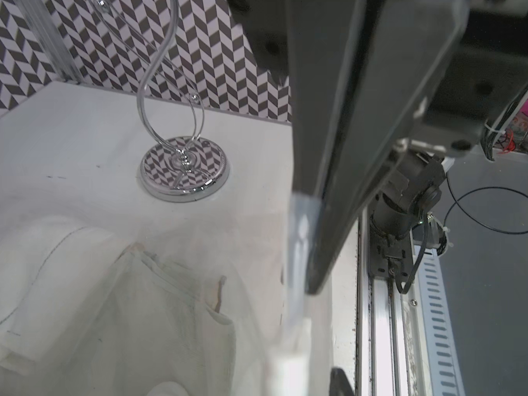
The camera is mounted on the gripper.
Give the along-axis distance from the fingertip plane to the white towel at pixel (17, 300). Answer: about 16.2 cm
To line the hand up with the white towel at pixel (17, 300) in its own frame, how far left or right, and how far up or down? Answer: 31.1 cm to the left, 11.7 cm down
